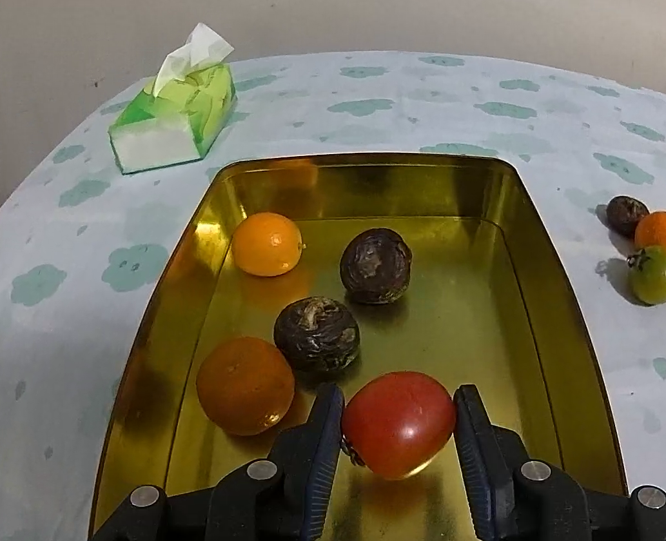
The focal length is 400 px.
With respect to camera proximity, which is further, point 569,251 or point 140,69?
point 140,69

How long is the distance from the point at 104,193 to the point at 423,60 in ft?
1.478

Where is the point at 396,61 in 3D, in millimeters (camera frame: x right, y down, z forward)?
(81, -301, 508)

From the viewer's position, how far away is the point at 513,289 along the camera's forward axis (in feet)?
0.676

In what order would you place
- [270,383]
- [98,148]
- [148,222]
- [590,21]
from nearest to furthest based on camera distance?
[270,383]
[148,222]
[98,148]
[590,21]

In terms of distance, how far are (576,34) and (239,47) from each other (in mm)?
717

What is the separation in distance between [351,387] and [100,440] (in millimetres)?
136

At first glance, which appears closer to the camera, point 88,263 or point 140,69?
point 88,263

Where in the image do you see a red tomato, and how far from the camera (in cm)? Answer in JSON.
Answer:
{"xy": [398, 423], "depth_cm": 9.6}

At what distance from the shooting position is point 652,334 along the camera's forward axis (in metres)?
0.172

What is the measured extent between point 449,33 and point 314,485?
830mm

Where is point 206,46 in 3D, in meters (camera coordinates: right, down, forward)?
(-0.140, -0.232, 0.352)

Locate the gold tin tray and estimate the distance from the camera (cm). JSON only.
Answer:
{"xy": [556, 268], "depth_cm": 15.3}

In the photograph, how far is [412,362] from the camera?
0.182 meters

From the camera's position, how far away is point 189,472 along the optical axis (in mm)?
152

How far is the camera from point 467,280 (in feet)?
0.701

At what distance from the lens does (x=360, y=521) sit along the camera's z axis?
0.133m

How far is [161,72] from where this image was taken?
342 mm

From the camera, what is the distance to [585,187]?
10.71 inches

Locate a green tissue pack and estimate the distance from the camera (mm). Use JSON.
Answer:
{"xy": [176, 126], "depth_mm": 321}
